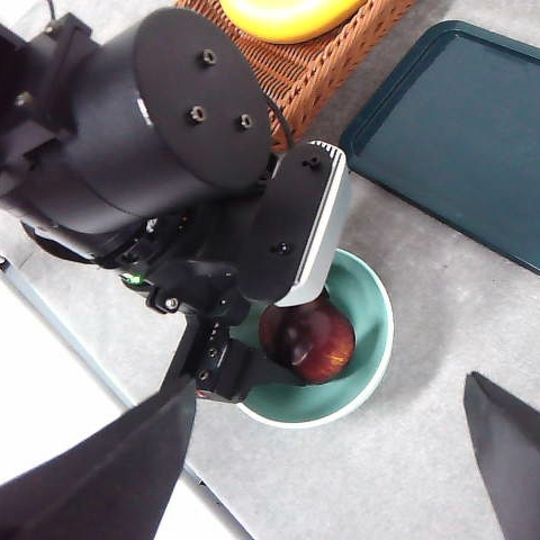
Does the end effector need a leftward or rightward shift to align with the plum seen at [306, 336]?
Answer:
I'd say left.
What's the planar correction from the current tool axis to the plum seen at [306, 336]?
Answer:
To line the gripper up with the plum seen at [306, 336] in its own frame, it should move 15 mm to the left and 82 mm down.
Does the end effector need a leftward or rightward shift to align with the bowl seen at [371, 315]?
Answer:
I'd say right.
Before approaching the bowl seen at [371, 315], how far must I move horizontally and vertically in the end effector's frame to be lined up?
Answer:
Move the gripper 27 mm to the right and 78 mm down.
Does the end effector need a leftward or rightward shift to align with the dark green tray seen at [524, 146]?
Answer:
I'd say right.
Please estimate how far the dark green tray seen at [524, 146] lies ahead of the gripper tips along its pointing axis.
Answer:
Around 285 mm to go.
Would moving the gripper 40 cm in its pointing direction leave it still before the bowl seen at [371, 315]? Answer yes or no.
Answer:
no
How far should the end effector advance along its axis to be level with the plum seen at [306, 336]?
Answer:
Estimated 175 mm.
